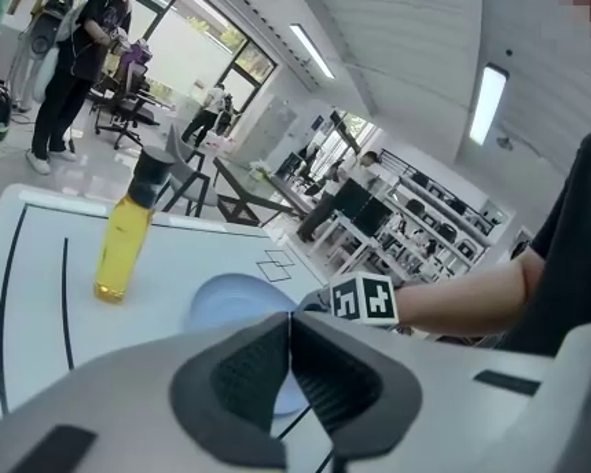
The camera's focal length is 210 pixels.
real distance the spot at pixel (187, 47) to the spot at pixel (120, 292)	4.53 meters
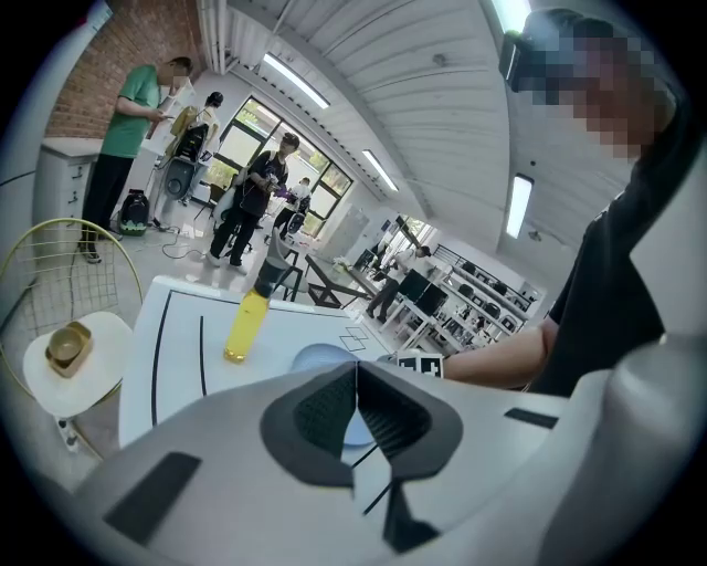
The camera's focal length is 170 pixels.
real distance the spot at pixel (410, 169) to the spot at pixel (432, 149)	0.90 meters
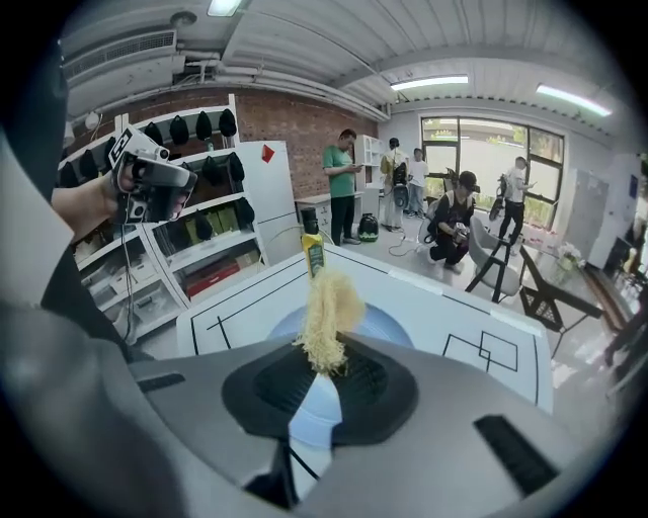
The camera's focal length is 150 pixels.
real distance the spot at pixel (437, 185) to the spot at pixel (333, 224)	3.24 meters
